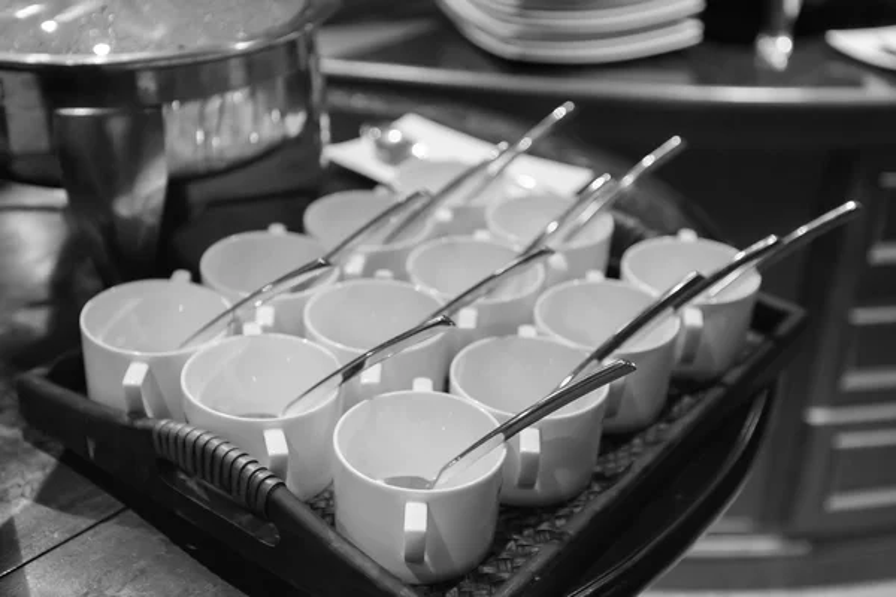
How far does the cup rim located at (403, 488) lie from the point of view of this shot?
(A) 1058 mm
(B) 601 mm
(B)
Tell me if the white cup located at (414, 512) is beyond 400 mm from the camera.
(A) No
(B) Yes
(B)
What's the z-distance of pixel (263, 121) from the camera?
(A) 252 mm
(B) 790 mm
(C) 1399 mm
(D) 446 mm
(B)
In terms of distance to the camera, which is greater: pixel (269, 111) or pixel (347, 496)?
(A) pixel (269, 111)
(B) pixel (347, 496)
(A)
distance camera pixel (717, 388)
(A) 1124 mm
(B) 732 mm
(B)
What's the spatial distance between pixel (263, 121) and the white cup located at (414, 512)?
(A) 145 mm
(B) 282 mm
(B)
